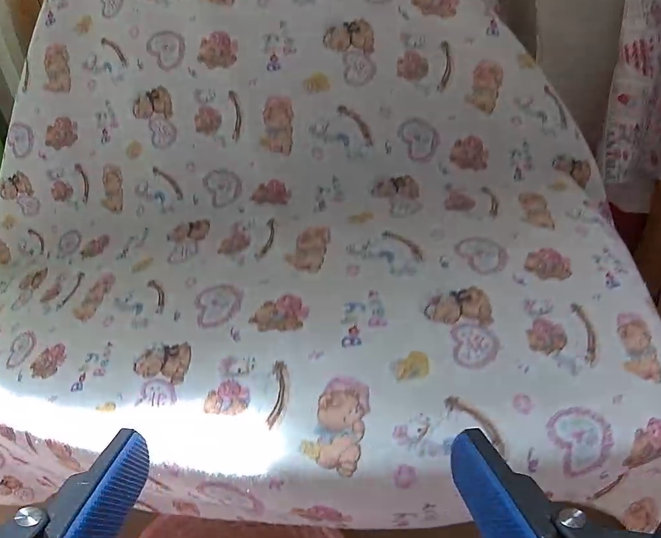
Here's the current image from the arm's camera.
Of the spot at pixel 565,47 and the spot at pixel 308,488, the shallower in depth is the spot at pixel 308,488.
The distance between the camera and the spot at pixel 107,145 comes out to 0.32 m.
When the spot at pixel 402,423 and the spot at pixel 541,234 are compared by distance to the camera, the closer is the spot at pixel 402,423.
